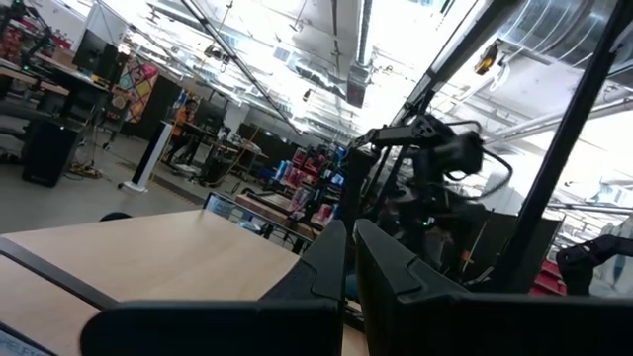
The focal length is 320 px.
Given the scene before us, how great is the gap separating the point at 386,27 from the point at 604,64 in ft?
11.002

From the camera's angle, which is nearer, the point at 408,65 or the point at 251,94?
the point at 408,65

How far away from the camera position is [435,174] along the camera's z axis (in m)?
0.594

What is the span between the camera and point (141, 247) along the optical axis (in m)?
0.318

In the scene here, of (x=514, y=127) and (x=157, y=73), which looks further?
(x=157, y=73)

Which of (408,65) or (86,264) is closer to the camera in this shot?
(86,264)

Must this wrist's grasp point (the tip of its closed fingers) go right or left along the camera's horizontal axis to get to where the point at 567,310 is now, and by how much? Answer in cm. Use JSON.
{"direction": "right", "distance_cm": 1.7}

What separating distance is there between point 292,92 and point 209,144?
1.739 meters

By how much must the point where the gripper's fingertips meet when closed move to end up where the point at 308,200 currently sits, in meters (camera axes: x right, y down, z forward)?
(-0.080, 0.111, 2.051)

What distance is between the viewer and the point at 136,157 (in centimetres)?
539.4

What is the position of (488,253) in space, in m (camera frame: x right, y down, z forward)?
(2.097, 0.900, 3.941)

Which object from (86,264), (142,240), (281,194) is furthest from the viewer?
(281,194)

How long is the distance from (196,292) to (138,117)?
6.058 meters

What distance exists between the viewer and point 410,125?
2.219 ft

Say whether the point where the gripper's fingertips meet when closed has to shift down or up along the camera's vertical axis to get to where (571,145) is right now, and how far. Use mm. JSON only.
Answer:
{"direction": "up", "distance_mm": 98}

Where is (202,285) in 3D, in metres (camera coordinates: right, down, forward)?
(-0.109, 0.098, 0.299)

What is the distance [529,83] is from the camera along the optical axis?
12.082 feet

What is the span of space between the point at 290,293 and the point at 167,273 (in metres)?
0.276

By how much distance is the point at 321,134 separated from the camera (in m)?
5.763

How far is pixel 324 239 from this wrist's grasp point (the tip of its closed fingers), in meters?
0.025

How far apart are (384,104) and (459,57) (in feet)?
9.839

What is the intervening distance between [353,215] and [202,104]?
17.736 feet

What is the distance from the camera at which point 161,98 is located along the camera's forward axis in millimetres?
5491

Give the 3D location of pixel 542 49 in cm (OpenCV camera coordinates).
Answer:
(175.0, -102.3, 247.9)

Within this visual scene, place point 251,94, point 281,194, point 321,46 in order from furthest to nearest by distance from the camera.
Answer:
point 251,94 > point 321,46 > point 281,194

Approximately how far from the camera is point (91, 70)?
12.737 ft

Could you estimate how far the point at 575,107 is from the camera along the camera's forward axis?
0.726 meters
